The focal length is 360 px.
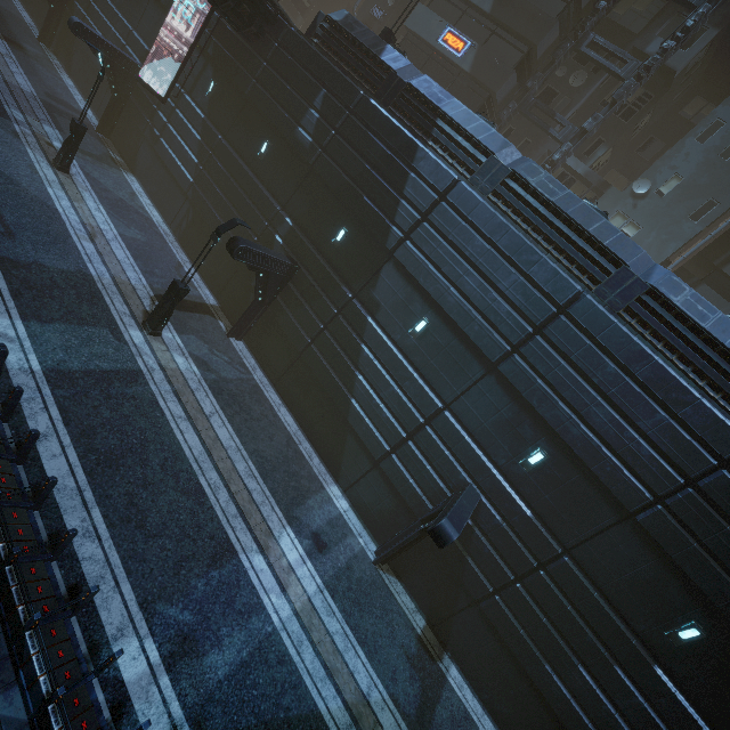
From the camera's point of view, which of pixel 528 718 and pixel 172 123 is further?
pixel 172 123

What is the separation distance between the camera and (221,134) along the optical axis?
774 inches

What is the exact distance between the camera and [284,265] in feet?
52.0

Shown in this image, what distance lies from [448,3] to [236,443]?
3000 centimetres

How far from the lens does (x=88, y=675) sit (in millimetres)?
6164

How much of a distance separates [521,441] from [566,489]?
1.96m

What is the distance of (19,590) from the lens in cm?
647

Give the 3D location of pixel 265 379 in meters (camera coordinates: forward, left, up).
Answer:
(17.55, 4.80, -0.69)

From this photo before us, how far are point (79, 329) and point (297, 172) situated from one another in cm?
1117

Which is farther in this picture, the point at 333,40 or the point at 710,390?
the point at 333,40

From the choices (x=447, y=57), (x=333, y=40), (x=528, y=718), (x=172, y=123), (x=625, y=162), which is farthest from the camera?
(x=625, y=162)

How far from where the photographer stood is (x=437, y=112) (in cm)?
1427

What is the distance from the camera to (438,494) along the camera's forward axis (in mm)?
13664

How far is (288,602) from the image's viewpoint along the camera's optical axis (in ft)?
34.9

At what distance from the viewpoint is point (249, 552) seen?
10.8 metres

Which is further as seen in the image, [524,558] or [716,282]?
[716,282]

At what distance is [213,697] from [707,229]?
41058 mm

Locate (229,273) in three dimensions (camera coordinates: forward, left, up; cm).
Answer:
(1902, 704, 478)

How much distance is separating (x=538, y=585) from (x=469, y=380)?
7138 mm

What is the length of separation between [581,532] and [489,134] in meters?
14.4

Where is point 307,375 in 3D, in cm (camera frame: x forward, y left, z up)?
(1672, 264, -50)

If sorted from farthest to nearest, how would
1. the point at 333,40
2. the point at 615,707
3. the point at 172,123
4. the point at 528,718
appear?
1. the point at 172,123
2. the point at 333,40
3. the point at 528,718
4. the point at 615,707

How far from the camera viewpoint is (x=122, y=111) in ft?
75.7
